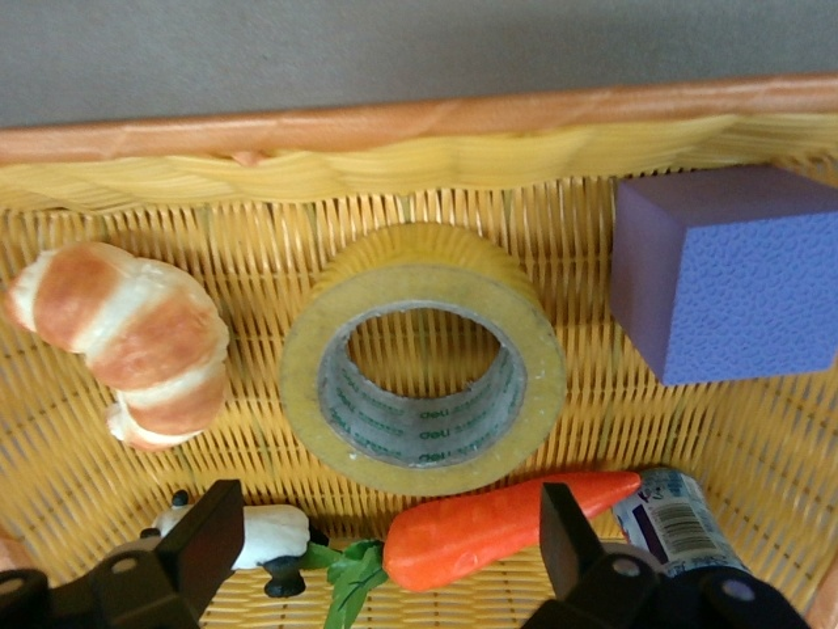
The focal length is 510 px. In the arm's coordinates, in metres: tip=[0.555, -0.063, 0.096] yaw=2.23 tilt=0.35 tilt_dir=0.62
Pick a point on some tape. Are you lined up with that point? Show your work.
Tape: at (414, 446)
Spot straight below the gripper: (403, 363)
Error right in the picture ≈ 0.005 m
Error up in the picture ≈ -0.023 m
Picture right, in the arm's axes = (cos(yaw), sin(yaw)) = (cos(2.23), sin(2.23)) = (-0.612, 0.790)
Picture up, in the arm's axes = (-sin(yaw), cos(yaw)) = (-0.790, -0.612)
Move = error right × picture right + error up × picture up = 0.005 × (-0.612, 0.790) + (-0.023) × (-0.790, -0.612) = (0.015, 0.018) m
Target = tip + move = (0.555, -0.063) + (0.015, 0.018) = (0.570, -0.045) m
Distance to move = √(0.015² + 0.018²) = 0.023 m
Lined up (within 0.02 m)? 0.023 ≥ 0.02, so no
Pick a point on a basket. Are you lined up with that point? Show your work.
Basket: at (257, 219)
Spot straight below the gripper: (403, 363)
Error right in the picture ≈ -0.061 m
Error up in the picture ≈ 0.073 m
Picture right, in the arm's axes = (cos(yaw), sin(yaw)) = (cos(2.23), sin(2.23)) = (-0.612, 0.790)
Picture up, in the arm's axes = (-sin(yaw), cos(yaw)) = (-0.790, -0.612)
Move = error right × picture right + error up × picture up = -0.061 × (-0.612, 0.790) + 0.073 × (-0.790, -0.612) = (-0.020, -0.093) m
Target = tip + move = (0.555, -0.063) + (-0.020, -0.093) = (0.535, -0.156) m
Distance to move = √((-0.020)² + (-0.093)²) = 0.095 m
Lined up (within 0.02 m)? 0.095 ≥ 0.02, so no
